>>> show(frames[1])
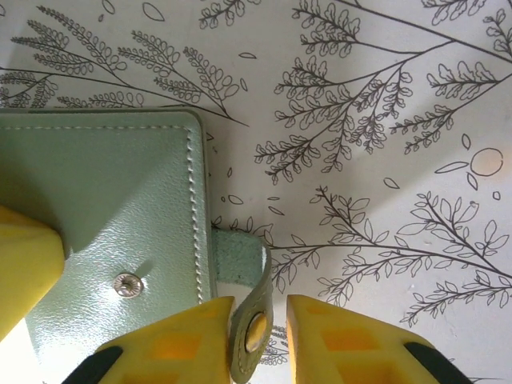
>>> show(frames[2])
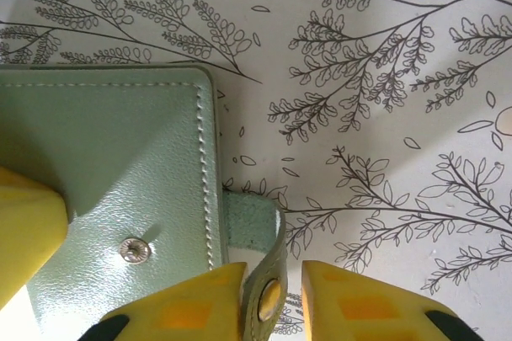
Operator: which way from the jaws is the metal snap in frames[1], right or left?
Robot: left
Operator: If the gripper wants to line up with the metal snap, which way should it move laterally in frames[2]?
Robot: left
